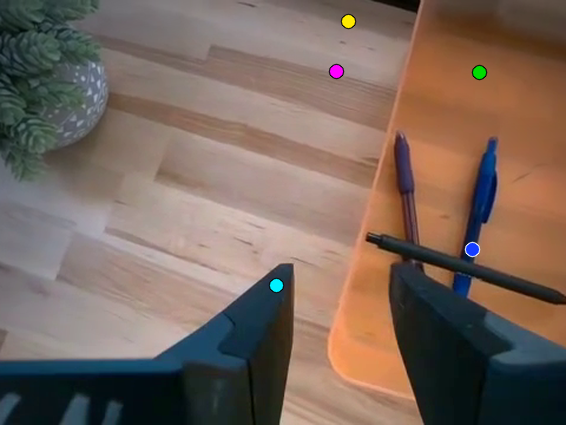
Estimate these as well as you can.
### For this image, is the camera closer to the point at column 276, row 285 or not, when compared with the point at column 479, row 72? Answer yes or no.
yes

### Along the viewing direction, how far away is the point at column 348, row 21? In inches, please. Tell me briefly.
I'd say 11.5 inches.

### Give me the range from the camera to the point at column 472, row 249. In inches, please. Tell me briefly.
10.1 inches from the camera.

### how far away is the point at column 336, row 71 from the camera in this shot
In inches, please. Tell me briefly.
The point at column 336, row 71 sits about 11.4 inches away.

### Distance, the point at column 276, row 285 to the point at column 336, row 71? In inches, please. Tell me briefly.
Roughly 9.4 inches.

